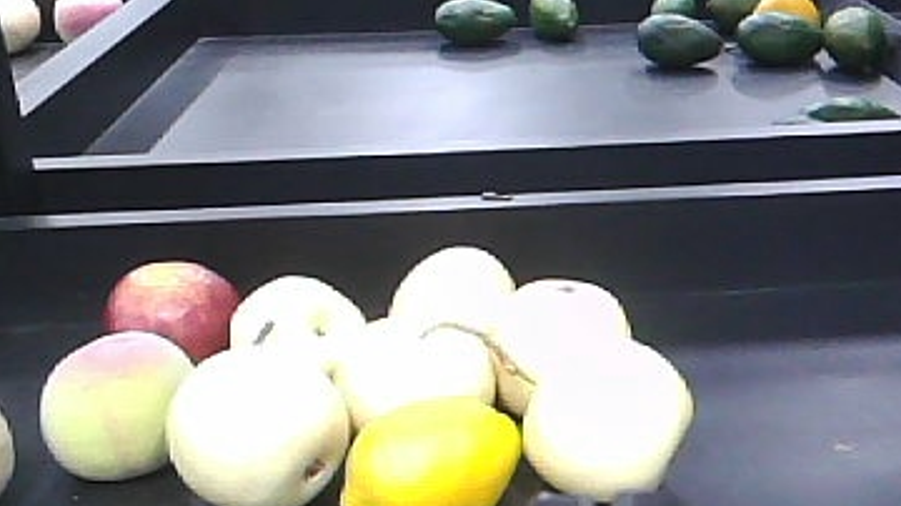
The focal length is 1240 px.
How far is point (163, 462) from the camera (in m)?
0.662
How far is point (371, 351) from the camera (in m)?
0.648
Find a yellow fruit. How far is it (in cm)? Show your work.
Location: (429, 467)
Endpoints: (346, 468), (514, 468)
Size in the image = 514 − 346 = 168 px
Physical size ≈ 8.0 cm
Depth = focal length × physical size / size in the image = 1240 × 8.0 / 168 = 59.0 cm
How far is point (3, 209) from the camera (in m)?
0.871
